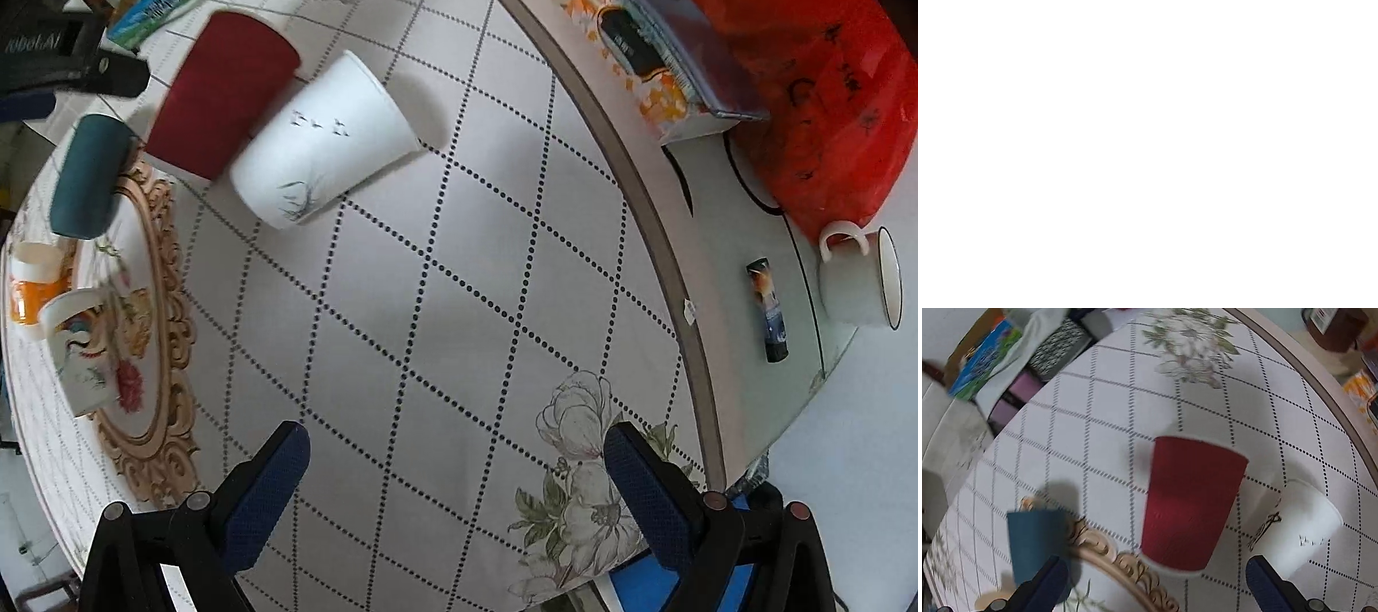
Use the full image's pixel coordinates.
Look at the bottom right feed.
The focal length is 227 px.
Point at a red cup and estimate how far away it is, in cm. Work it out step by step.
Location: (1191, 506)
Endpoints: (1181, 575), (1203, 440)
Apparent size = √((1203 - 1181)² + (575 - 440)²) = 137 px
Physical size ≈ 10.7 cm
Distance from the camera = focal length × physical size / apparent size = 227 × 10.7 / 137 = 17.7 cm
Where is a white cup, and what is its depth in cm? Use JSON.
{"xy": [1302, 529], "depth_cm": 15.8}
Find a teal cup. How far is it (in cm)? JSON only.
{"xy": [1035, 540], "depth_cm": 19.8}
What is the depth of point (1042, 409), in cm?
28.5
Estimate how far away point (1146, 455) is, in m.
0.252
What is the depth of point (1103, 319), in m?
0.656
